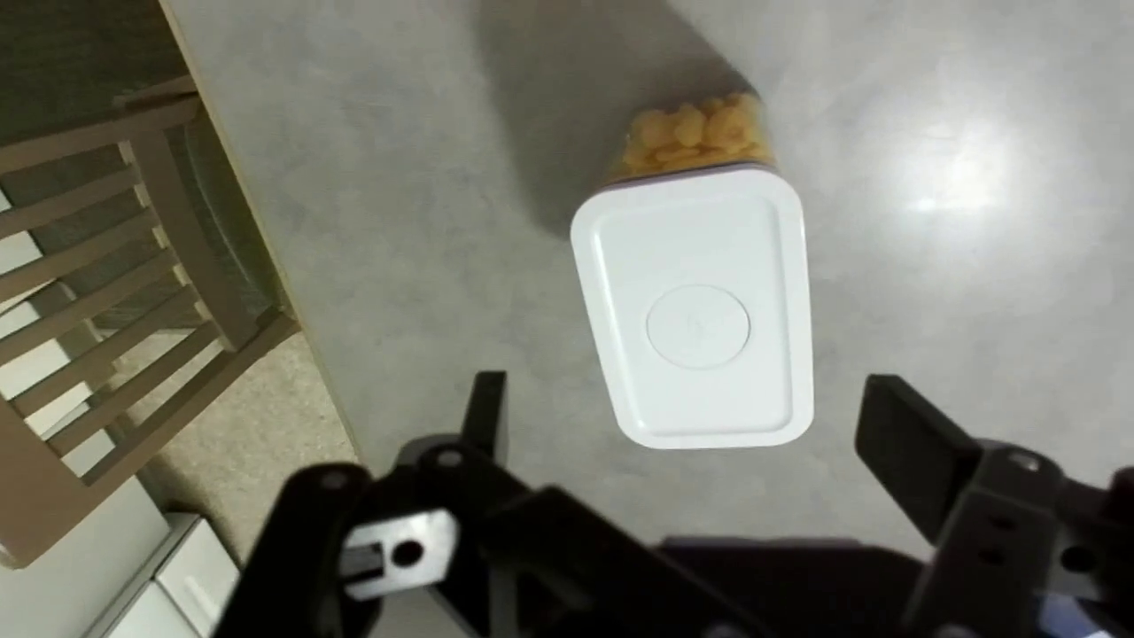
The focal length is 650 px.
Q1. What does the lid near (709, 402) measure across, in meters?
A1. It measures about 0.107 m.

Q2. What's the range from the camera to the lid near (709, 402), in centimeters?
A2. 34.8 cm, roughly.

